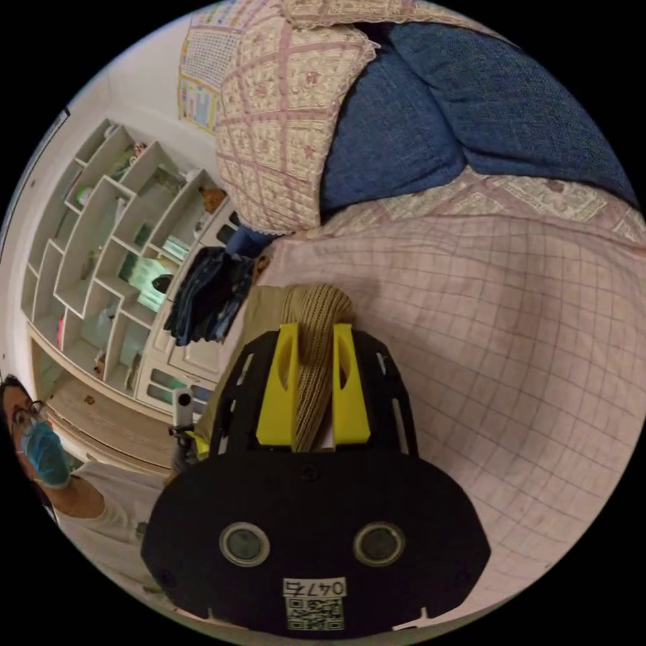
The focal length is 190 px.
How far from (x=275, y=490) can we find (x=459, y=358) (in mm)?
140

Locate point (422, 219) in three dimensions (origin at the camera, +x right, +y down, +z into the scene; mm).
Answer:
(128, -139, 202)

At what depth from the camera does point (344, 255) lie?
274 mm

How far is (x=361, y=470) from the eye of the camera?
0.045m

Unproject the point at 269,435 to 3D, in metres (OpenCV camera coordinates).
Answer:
(-0.019, 0.038, 0.059)

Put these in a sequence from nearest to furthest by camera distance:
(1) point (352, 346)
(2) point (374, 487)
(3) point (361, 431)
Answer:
(2) point (374, 487), (3) point (361, 431), (1) point (352, 346)

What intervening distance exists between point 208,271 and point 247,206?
28.8 cm

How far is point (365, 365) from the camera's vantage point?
88mm

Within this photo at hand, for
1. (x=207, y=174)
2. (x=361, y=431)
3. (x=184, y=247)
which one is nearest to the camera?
(x=361, y=431)

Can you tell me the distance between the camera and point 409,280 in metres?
0.177

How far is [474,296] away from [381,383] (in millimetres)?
117

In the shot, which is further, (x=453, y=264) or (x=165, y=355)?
(x=165, y=355)

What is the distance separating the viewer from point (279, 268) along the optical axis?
1.616 ft

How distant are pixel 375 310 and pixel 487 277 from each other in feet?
0.375

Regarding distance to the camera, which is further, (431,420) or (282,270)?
(282,270)

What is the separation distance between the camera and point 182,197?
0.926 meters

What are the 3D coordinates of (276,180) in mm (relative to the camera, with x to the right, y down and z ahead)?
(-114, -352, 366)

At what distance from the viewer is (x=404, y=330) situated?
16.4 centimetres

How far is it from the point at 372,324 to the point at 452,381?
0.321 feet

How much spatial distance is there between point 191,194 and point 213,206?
0.250 m

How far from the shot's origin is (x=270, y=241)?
0.714 m

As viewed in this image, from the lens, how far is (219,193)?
1.074 metres

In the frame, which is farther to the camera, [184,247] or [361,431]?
[184,247]
